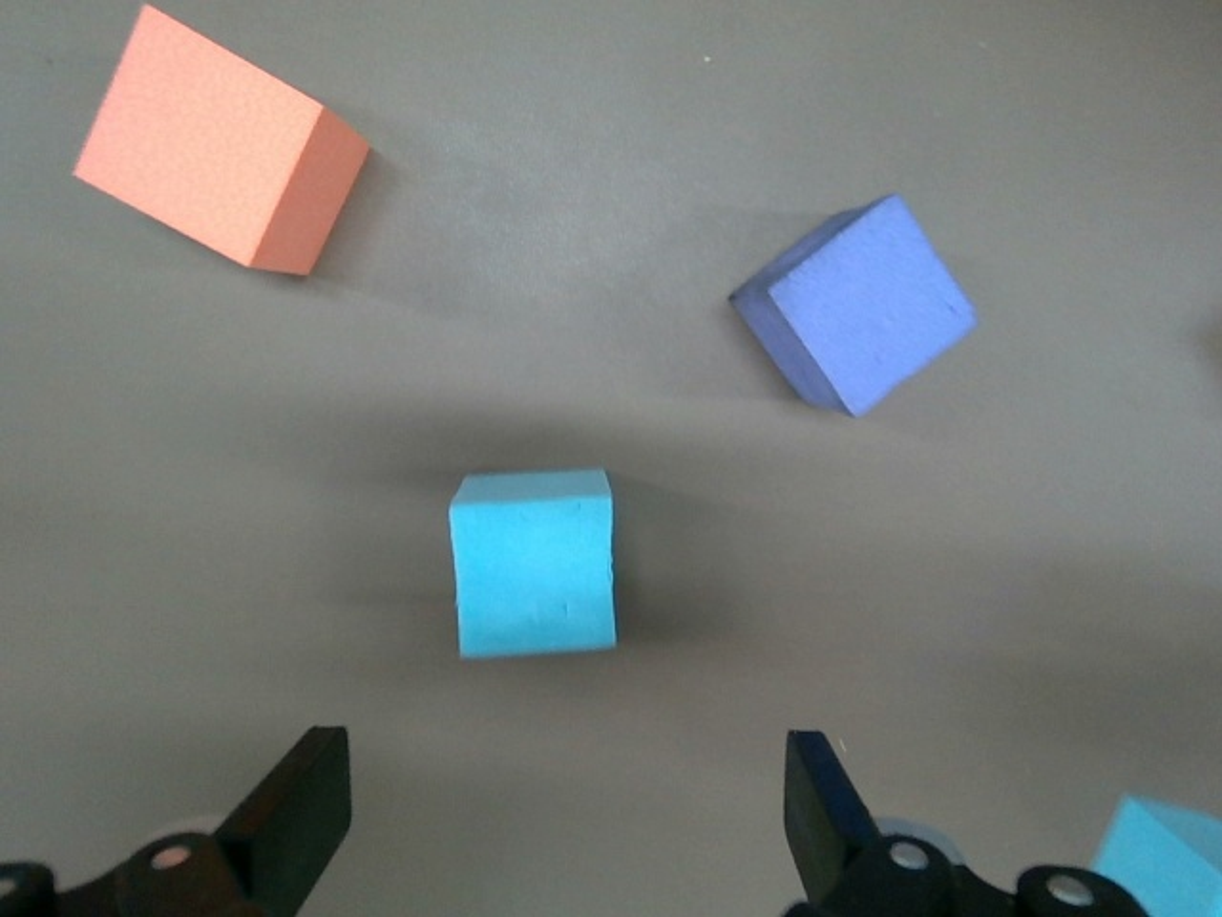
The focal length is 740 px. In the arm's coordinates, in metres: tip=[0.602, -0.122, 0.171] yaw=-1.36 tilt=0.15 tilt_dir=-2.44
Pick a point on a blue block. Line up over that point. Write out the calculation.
Blue block: at (531, 530)
Going straight down, the gripper lands at: (567, 566)
Gap right in the image ≈ -0.012 m
Gap up in the image ≈ 0.014 m
Image right, in the arm's axes = (cos(yaw), sin(yaw)) = (cos(-1.36), sin(-1.36)) = (0.209, -0.978)
Image up, in the arm's axes = (-sin(yaw), cos(yaw)) = (0.978, 0.209)
Move = gap right * image right + gap up * image up = -0.012 * (0.209, -0.978) + 0.014 * (0.978, 0.209) = (0.011, 0.015) m
Target = tip + move = (0.602, -0.122) + (0.011, 0.015) = (0.613, -0.107) m
Distance to move = sqrt(0.011^2 + 0.015^2) = 0.019 m
Lined up already (within 0.02 m)? 0.019 < 0.02, so yes
